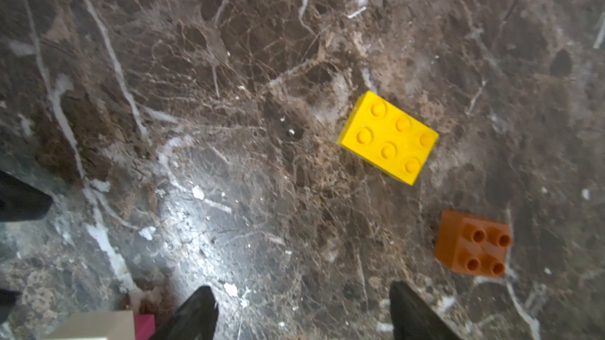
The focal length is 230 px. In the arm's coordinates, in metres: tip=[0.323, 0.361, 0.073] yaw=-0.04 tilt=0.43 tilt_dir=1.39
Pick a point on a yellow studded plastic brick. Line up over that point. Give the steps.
Yellow studded plastic brick: at (382, 133)
Going straight down, the gripper lands at: (297, 242)
Error right in the image ≈ 0.046 m
Error up in the image ≈ 0.065 m
Image right, in the arm's axes = (cos(yaw), sin(yaw)) = (cos(-0.04), sin(-0.04)) = (0.999, -0.040)
Image up, in the arm's axes = (-sin(yaw), cos(yaw)) = (0.040, 0.999)
Move = error right × image right + error up × image up = 0.046 × (0.999, -0.040) + 0.065 × (0.040, 0.999) = (0.049, 0.063) m
Goal = tip + move = (0.323, 0.361) + (0.049, 0.063) = (0.372, 0.424) m
Length of the move = √(0.049² + 0.063²) = 0.080 m
Lined up to begin with (within 0.02 m)? 0.080 ≥ 0.02, so no
